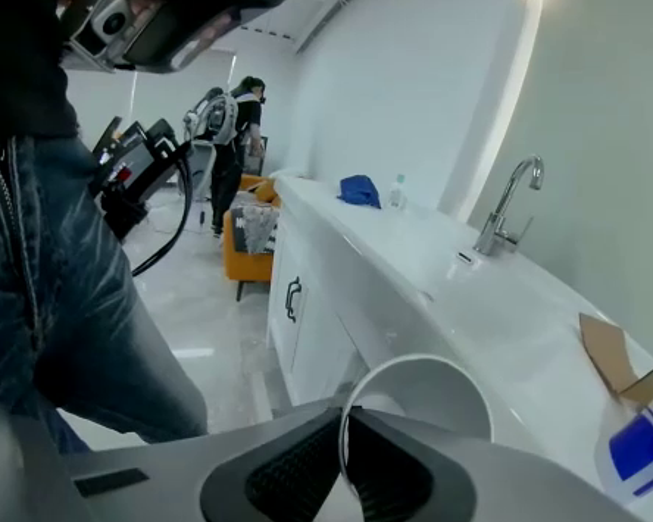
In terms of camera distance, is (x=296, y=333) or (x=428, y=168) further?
(x=428, y=168)

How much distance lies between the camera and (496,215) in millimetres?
465

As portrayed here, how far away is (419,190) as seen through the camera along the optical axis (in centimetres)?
82.3

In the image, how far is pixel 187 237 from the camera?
2.036 metres

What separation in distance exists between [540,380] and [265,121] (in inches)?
176.57

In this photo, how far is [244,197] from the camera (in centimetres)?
231.5

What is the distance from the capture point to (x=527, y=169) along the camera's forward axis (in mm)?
382

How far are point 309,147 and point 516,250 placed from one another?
2269 mm

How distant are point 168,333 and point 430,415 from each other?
1.316m

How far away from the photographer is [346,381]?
34.1cm

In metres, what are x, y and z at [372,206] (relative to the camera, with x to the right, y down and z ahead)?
(0.157, -0.191, 0.750)

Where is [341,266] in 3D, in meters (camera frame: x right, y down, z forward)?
(0.019, 0.007, 0.275)

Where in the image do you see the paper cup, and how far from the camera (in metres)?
[430,393], 0.105 metres

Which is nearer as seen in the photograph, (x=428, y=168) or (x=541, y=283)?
(x=541, y=283)

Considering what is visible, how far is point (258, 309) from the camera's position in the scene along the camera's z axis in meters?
1.313

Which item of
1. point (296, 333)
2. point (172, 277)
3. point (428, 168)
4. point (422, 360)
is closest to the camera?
point (422, 360)

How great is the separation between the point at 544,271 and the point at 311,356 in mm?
610

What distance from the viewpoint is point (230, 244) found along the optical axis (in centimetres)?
117.8
